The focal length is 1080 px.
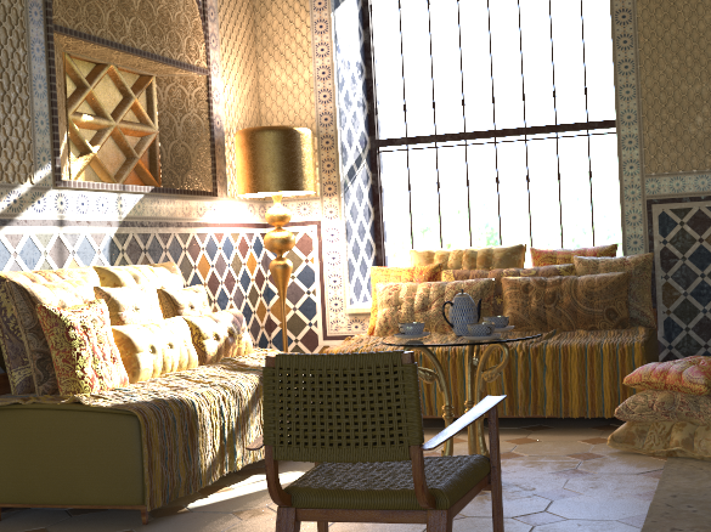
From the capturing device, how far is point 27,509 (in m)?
7.33

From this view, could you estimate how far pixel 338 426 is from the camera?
414 centimetres

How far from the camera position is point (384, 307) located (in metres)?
10.1

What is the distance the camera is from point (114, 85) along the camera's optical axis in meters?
9.36

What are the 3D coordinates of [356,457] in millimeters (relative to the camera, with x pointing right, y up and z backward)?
(7, -729, -4112)

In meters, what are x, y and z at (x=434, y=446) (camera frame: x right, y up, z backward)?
(0.30, -0.67, -4.01)

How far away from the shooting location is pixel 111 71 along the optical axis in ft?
30.4

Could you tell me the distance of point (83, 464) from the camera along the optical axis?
6670mm

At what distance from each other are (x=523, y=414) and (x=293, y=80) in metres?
4.34

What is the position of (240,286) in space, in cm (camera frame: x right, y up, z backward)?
(-113, -20, -1069)

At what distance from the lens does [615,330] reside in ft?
30.3

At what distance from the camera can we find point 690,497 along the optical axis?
6.39 meters

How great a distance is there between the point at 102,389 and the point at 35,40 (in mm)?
2637

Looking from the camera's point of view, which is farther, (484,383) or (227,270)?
(227,270)

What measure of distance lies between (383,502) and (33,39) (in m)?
5.01

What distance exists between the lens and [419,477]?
4.04 metres

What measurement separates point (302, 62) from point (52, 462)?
561cm

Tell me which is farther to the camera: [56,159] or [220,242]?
[220,242]

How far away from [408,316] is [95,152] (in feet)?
10.2

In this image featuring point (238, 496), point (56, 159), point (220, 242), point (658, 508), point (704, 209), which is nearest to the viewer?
point (658, 508)

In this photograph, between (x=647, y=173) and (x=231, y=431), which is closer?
(x=231, y=431)

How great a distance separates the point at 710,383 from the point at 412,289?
3.31 m

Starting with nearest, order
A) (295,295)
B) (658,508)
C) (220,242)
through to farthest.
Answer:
1. (658,508)
2. (220,242)
3. (295,295)
